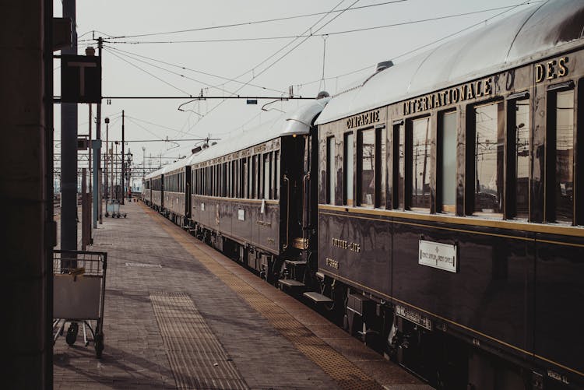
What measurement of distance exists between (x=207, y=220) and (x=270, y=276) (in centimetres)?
1000

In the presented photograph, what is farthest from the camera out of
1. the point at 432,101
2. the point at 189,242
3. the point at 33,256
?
the point at 189,242

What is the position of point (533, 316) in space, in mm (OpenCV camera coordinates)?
(1632, 820, 5180)

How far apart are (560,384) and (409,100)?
3.47m

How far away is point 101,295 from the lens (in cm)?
873

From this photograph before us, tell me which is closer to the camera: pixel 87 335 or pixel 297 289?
pixel 87 335

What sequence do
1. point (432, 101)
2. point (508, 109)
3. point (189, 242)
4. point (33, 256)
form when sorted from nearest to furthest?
point (33, 256) → point (508, 109) → point (432, 101) → point (189, 242)

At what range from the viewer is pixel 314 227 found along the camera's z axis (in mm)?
12039

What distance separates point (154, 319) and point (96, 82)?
4.43 metres

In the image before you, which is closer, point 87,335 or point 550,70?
point 550,70

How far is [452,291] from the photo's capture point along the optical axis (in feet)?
21.3

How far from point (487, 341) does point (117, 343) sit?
15.4ft

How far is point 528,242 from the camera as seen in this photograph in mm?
5293

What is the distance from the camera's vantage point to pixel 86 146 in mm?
14961

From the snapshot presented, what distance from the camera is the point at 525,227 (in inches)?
210

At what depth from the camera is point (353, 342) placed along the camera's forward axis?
10.0 meters

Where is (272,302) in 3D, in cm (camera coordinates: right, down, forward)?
(-34, 181, 1295)

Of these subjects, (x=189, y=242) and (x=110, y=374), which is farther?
(x=189, y=242)

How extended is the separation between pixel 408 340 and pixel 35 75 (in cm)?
494

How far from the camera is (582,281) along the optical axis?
464 cm

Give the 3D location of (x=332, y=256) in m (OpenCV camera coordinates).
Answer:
(0.54, 0.83, 10.41)

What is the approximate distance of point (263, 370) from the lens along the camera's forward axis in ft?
26.0

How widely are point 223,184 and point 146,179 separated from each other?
189ft
